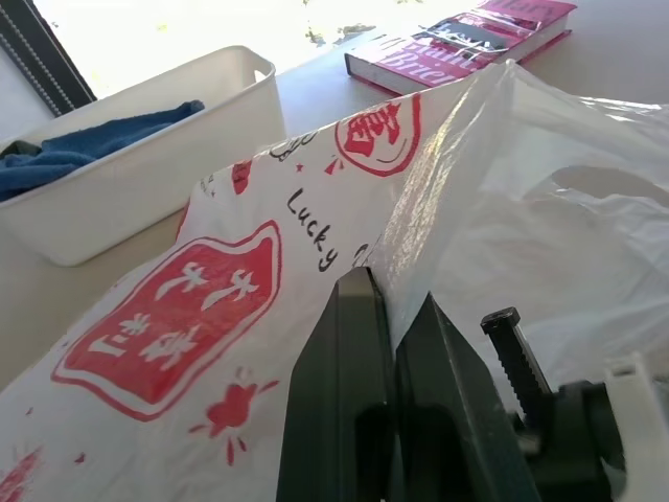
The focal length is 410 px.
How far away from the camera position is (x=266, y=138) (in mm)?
399

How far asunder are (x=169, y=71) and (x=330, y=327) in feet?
1.45

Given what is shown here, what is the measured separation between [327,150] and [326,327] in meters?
0.09

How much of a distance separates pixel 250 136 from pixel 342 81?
21.9 centimetres

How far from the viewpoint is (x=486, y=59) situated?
466 millimetres

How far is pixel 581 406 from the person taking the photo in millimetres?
145

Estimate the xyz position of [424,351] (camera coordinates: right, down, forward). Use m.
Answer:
(0.014, 0.016, 0.066)

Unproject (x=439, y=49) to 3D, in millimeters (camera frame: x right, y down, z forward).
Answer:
(128, -249, 500)

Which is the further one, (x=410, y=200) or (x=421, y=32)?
(x=421, y=32)

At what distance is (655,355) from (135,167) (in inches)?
15.18

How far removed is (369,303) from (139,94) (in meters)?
0.44

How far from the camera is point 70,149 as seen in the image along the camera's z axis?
14.85 inches

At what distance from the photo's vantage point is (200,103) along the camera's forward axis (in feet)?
1.37

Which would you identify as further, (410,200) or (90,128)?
(90,128)

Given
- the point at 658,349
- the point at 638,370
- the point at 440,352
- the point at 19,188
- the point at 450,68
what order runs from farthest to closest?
the point at 450,68 → the point at 19,188 → the point at 658,349 → the point at 638,370 → the point at 440,352

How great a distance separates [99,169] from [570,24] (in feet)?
1.94

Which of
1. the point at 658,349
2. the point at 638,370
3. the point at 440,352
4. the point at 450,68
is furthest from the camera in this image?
the point at 450,68

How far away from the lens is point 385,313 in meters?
0.07

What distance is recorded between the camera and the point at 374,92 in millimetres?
515

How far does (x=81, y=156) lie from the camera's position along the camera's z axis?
34.1 cm

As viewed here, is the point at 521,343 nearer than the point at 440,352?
No

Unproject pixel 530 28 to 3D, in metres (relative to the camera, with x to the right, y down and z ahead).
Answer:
(0.236, -0.271, 0.490)

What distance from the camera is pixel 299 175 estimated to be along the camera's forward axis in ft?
0.48
